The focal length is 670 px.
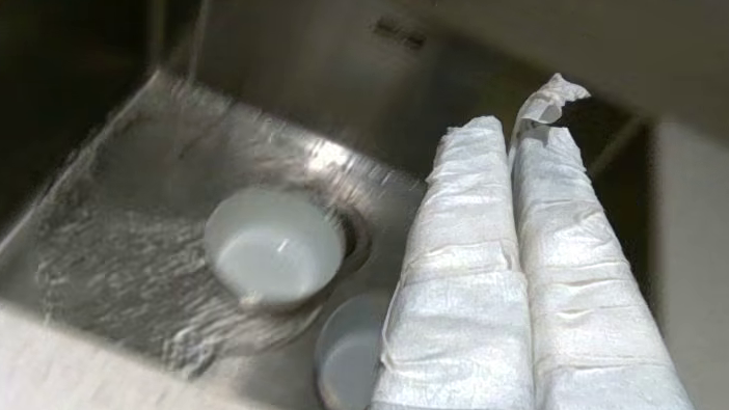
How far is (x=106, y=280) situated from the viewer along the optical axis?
1.971ft

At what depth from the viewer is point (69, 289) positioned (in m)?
0.589

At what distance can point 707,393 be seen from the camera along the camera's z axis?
0.420m

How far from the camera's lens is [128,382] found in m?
0.334

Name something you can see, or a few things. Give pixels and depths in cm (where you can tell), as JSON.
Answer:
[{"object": "white bowl", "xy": [274, 244], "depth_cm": 65.2}, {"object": "bluish-white bowl", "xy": [350, 353]}]

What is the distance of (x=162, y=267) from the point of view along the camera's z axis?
0.621m

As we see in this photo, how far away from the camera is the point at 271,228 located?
654 millimetres
